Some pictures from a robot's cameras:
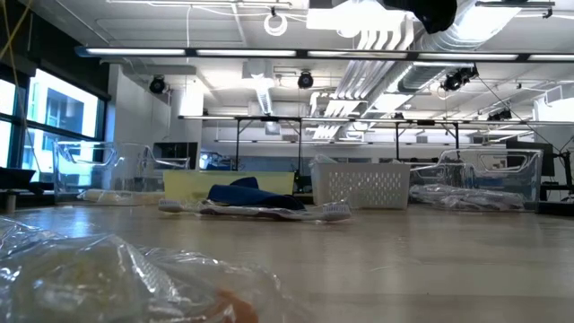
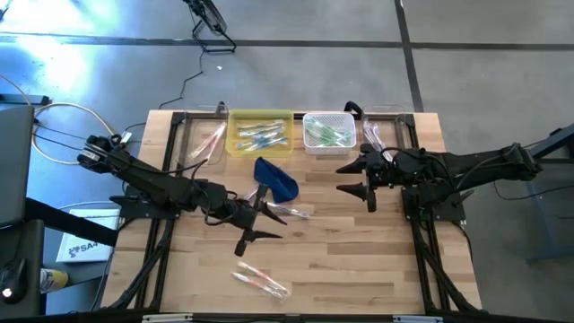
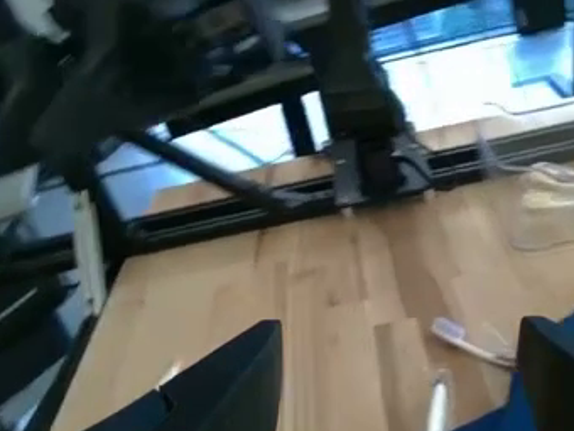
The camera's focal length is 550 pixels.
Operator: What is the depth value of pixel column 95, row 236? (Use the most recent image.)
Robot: 717 mm.
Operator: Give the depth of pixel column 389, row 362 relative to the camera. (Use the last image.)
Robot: 486 mm.
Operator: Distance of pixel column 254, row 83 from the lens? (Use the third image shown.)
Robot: 1068 mm.
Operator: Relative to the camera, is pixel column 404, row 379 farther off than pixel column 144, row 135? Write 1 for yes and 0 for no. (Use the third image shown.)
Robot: 0
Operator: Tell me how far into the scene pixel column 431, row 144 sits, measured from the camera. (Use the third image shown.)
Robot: 789 mm.
